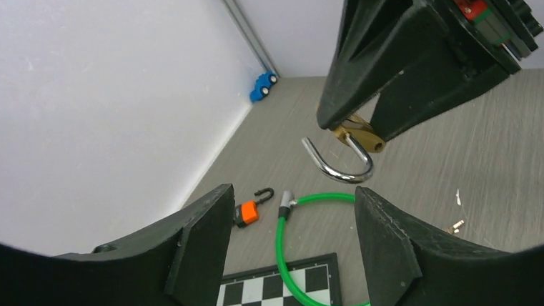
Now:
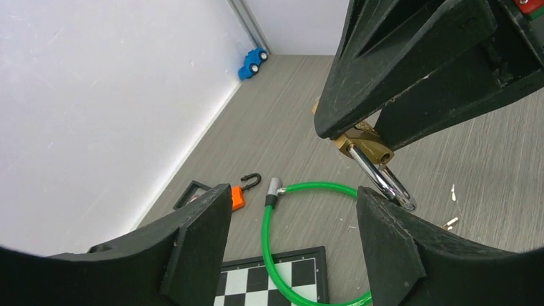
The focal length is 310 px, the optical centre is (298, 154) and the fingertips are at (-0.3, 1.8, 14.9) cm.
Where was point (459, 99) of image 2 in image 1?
[435, 93]
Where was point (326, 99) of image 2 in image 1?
[325, 98]
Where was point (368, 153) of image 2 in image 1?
[362, 142]
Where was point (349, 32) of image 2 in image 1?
[341, 43]
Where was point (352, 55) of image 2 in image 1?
[344, 60]
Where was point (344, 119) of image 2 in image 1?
[340, 111]
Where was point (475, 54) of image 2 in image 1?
[445, 56]
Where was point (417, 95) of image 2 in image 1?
[402, 92]
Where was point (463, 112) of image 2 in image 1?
[440, 104]
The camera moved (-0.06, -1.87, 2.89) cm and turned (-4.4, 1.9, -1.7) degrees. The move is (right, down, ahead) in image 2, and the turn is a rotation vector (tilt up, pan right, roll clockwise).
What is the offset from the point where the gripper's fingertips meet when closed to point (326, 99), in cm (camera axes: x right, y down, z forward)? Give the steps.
In image 1: (325, 98)
Lens distortion: small
Without the rotation = (325, 98) rotated by (4.4, -1.9, 1.7) degrees = (317, 74)
Shift in y = 74 - 99 = -25 px
Pixels from centre = 74 - 154 = -80 px
Depth = (focal length * move down - pixels from centre * move ahead) / shift = (310 * (-1.87) - (-80) * 2.89) / (-25) = (-579.7 - (-231.2)) / (-25) = -348.5 / (-25) = 13.9 cm
Right of the camera = (x - centre x) * depth / focal length = (326 - 298) * 13.9 / 310 = 1.3 cm
Down from the camera = (y - centre y) * depth / focal length = (99 - 154) * 13.9 / 310 = -2.5 cm
Offset = (right, down, depth) - fingertips = (1.3, -2.5, 13.9) - (-0.3, 1.8, 14.9) = (1.6, -4.3, -1.0) cm
Between the fingers? no
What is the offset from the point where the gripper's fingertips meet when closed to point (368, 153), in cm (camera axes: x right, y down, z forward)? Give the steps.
In image 1: (362, 142)
Lens distortion: small
Without the rotation = (362, 142) rotated by (4.4, -1.9, 1.7) degrees = (352, 120)
Shift in y = 120 - 153 = -33 px
Pixels from centre = 120 - 154 = -34 px
Depth = (focal length * move down - pixels from centre * move ahead) / shift = (310 * (-1.87) - (-34) * 2.89) / (-33) = (-579.7 - (-98.26)) / (-33) = -481.44 / (-33) = 14.6 cm
Right of the camera = (x - centre x) * depth / focal length = (368 - 298) * 14.6 / 310 = 3.3 cm
Down from the camera = (y - centre y) * depth / focal length = (153 - 154) * 14.6 / 310 = 0.0 cm
Offset = (right, down, depth) - fingertips = (3.3, 0.0, 14.6) - (-0.3, 1.8, 14.9) = (3.6, -1.8, -0.3) cm
Between the fingers? maybe
